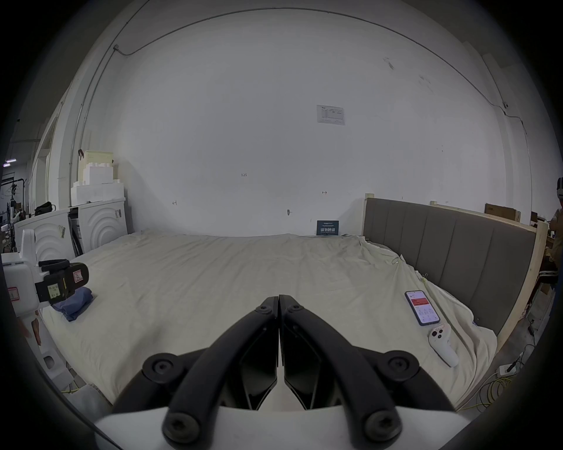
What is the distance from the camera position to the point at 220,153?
45.97 inches

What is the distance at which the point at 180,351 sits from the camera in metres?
0.265

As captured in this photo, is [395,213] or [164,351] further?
[395,213]

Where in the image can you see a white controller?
(443, 343)

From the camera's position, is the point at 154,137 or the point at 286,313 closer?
the point at 286,313

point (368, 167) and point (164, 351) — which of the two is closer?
point (164, 351)

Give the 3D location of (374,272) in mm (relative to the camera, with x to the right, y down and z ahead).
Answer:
(387, 197, 606)

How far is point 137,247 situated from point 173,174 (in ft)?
2.278

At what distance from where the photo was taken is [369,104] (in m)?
1.046

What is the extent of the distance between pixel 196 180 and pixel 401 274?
57.61 inches

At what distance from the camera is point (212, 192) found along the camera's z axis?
4.036ft

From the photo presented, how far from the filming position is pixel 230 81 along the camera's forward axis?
1.026m

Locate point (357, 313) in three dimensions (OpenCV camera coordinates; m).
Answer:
(0.218, 0.254, 0.409)

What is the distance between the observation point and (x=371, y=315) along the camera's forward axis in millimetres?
388

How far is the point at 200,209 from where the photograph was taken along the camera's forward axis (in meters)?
1.257

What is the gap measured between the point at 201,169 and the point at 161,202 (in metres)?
0.506

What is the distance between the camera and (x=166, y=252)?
80.4 centimetres

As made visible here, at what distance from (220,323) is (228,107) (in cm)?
143.1
